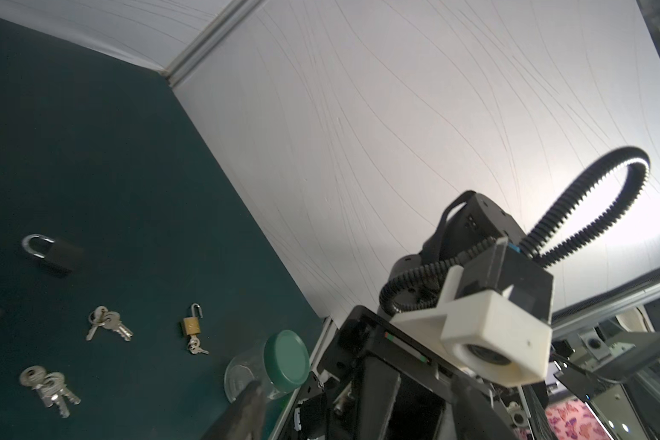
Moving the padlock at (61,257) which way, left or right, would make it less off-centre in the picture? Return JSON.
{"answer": "right"}
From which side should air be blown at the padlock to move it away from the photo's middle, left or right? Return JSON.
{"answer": "right"}
